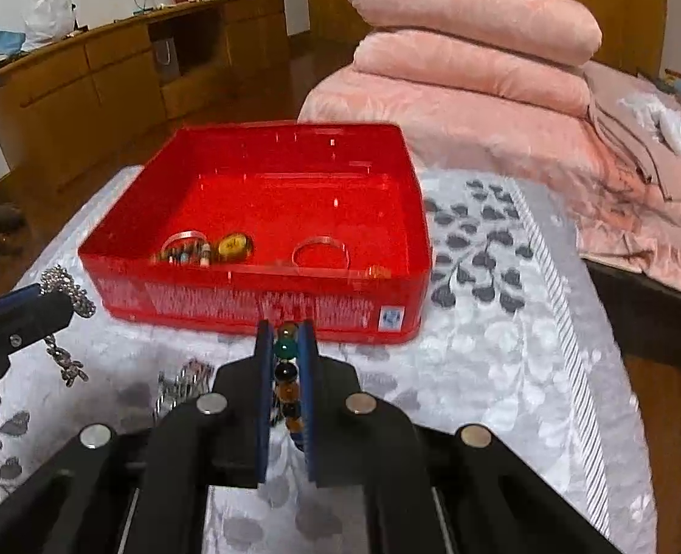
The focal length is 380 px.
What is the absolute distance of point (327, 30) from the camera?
11.011ft

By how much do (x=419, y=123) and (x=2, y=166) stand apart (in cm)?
192.0

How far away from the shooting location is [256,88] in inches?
84.04

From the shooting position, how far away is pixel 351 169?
0.409 meters

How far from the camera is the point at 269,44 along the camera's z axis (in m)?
2.270

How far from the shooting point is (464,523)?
0.186 feet

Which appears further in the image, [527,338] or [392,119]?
[392,119]

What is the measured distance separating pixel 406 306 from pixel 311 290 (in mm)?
60

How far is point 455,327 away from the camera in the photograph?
269 mm

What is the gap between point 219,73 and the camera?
1897 mm

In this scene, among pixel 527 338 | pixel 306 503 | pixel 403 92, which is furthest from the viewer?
pixel 403 92

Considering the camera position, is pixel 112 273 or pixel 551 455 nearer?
pixel 551 455

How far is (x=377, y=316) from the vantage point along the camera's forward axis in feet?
0.774

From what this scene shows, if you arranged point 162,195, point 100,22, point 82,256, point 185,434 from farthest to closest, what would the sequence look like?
point 100,22 → point 162,195 → point 82,256 → point 185,434

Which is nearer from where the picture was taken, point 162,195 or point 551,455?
point 551,455

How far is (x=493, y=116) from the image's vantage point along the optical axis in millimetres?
722

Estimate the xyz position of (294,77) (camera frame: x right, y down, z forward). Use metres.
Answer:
(-0.285, -1.372, 2.303)

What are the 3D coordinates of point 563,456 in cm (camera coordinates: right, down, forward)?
(14.8, 11.8, 19.0)

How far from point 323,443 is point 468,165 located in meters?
0.732

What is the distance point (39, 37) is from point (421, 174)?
167.5 centimetres

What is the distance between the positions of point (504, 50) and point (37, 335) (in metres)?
0.978

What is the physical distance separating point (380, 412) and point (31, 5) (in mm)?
2205

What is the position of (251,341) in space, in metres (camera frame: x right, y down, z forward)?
(-0.063, 0.047, 0.261)
